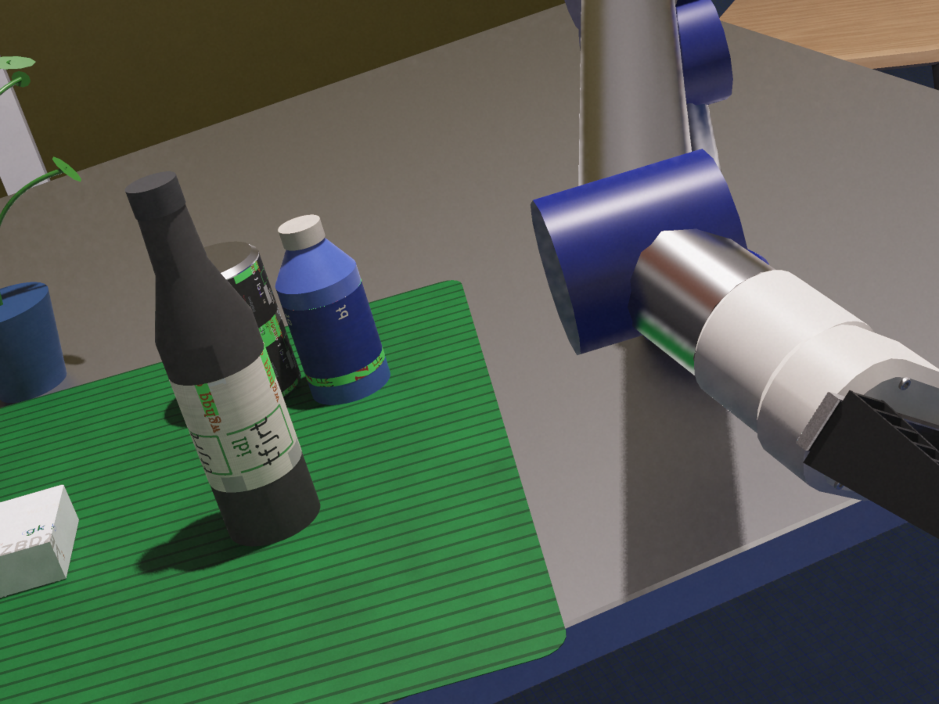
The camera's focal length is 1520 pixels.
1. The bottle near 329,315 further away than the spot at pixel 59,232?
no
2. What's the depth of the spot at pixel 12,357 in this frame (cm)? Answer in a sentence.
The range from the camera to the spot at pixel 12,357 is 121 centimetres.
3. depth check: the spot at pixel 300,211 vs the spot at pixel 53,523, which is farther
Answer in a sentence.
Between the spot at pixel 300,211 and the spot at pixel 53,523, the object deeper in the scene is the spot at pixel 300,211.
